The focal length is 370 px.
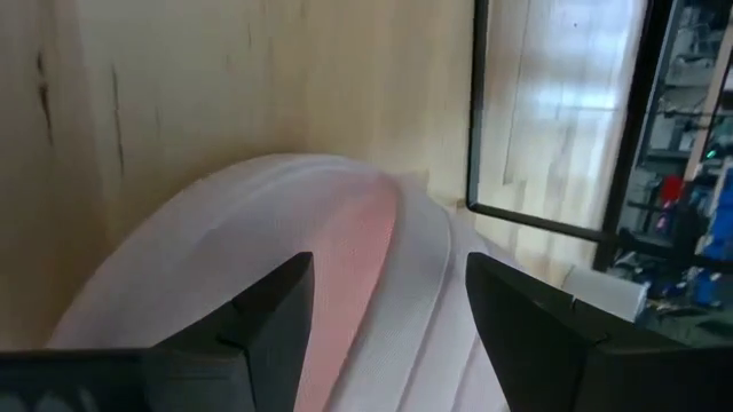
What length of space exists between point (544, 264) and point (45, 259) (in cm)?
37.5

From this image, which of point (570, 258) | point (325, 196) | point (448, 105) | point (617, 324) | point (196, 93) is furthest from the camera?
point (570, 258)

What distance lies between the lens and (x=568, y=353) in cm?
6.4

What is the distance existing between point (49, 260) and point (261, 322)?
0.057 metres

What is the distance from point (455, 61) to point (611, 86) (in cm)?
30.7

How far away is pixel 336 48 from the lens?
12.8 cm

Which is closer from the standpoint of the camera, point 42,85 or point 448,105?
point 42,85

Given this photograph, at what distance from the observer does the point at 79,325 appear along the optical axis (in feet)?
0.274

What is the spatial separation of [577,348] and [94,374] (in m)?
0.067

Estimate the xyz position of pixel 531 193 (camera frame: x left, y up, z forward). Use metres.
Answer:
(-0.131, 0.007, 0.290)

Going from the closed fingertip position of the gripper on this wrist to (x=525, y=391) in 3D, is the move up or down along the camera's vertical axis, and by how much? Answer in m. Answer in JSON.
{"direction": "down", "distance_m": 0.021}

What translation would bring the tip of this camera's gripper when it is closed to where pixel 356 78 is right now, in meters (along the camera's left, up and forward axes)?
(0.013, 0.065, 0.028)

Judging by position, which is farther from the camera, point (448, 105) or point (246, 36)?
point (448, 105)

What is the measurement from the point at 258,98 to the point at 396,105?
2.53 inches

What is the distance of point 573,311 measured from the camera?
7.0 cm

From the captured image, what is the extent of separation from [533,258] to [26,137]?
0.340m

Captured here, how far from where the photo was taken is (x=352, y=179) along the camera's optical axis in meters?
0.133

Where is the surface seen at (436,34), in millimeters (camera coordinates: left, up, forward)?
(-32, 75, 165)

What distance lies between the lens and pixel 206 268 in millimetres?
100

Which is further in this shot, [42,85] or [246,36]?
[246,36]

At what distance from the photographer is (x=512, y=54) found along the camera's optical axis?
0.219 m

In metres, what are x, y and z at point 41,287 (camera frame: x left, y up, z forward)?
(0.073, -0.019, 0.084)

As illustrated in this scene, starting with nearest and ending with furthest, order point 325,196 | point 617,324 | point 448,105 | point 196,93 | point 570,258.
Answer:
point 617,324 < point 196,93 < point 325,196 < point 448,105 < point 570,258

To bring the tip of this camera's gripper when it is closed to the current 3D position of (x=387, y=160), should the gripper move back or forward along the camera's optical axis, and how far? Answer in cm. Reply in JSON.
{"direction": "forward", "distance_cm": 5.0}

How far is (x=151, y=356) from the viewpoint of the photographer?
36 millimetres

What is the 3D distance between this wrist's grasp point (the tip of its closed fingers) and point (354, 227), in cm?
3.3

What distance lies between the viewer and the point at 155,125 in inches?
3.68
